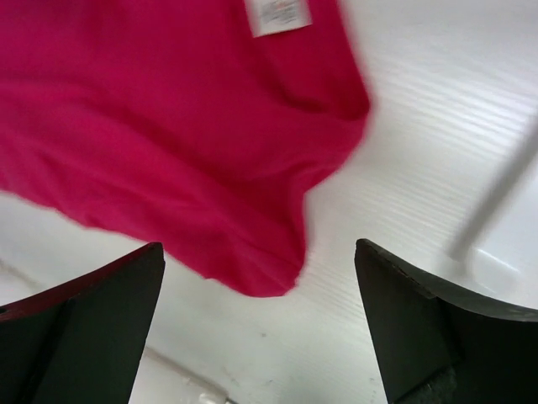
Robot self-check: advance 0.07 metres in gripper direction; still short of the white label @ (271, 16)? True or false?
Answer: true
